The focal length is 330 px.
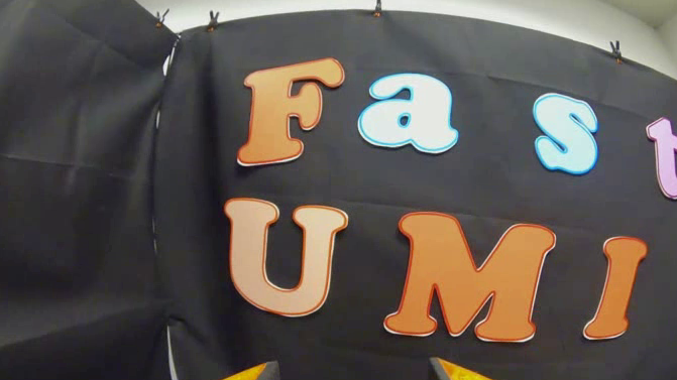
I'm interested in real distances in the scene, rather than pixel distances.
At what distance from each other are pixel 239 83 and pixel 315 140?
0.314 meters

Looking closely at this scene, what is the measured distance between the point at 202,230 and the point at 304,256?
32.2cm

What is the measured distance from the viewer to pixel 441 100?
2.338 ft

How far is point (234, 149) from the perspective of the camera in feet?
2.671

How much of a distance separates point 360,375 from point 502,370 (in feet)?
1.103

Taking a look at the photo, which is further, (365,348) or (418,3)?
(418,3)

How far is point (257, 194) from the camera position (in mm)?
780

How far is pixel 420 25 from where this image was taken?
2.548ft

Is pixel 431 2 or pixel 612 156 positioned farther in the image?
pixel 431 2

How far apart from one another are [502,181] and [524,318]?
0.345 m

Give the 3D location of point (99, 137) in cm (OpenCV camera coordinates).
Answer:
(-59.1, -16.9, 63.6)

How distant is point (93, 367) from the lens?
0.487 m

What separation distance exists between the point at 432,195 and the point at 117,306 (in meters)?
0.821

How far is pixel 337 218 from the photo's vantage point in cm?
70.9

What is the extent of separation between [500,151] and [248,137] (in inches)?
24.11

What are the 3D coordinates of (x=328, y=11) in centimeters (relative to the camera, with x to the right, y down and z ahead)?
(-3.4, -61.5, 83.8)

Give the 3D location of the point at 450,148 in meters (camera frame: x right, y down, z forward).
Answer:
(0.248, -0.110, 0.688)

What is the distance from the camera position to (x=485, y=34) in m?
0.727

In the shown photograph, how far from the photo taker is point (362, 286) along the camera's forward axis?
0.668m

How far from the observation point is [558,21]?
730mm
